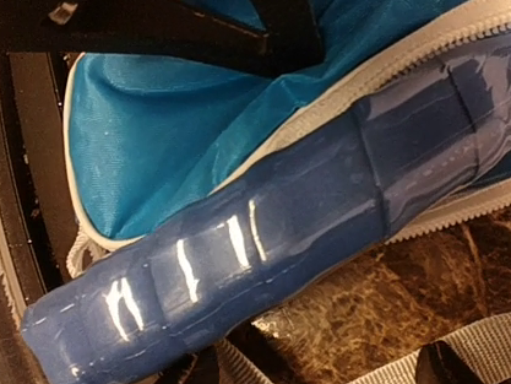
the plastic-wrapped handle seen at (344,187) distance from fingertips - 4.9 cm.
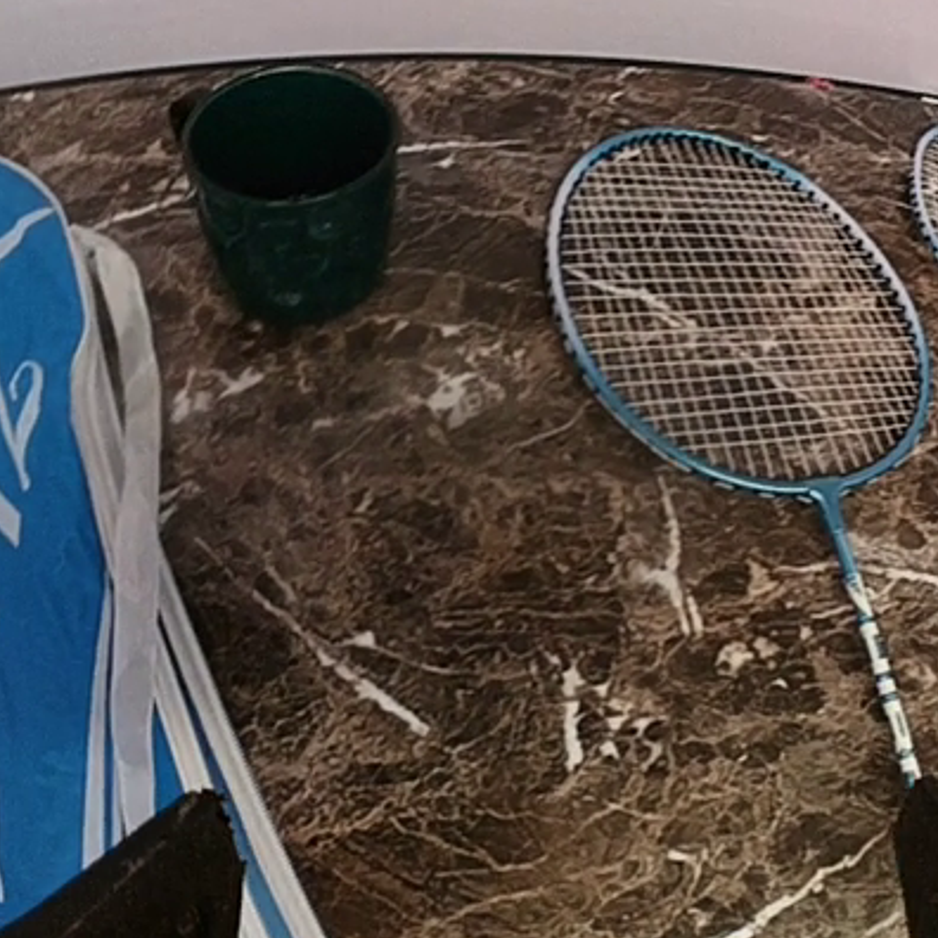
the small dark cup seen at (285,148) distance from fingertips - 32.5 cm.
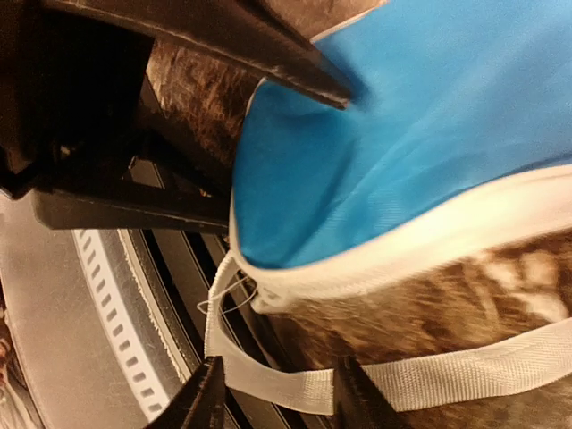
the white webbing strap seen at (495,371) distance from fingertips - 7.6 cm.
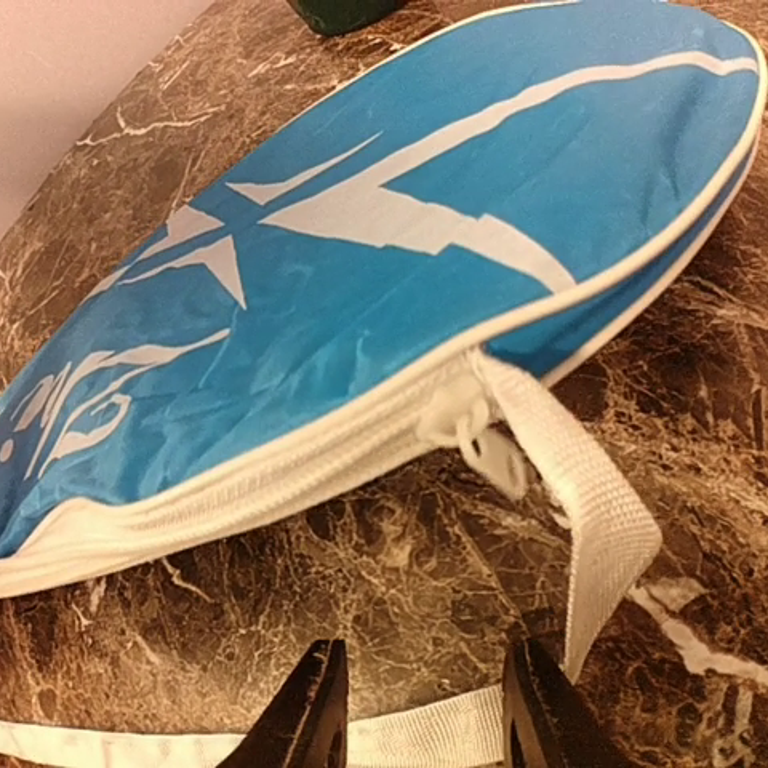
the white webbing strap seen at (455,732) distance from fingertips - 4.7 cm.
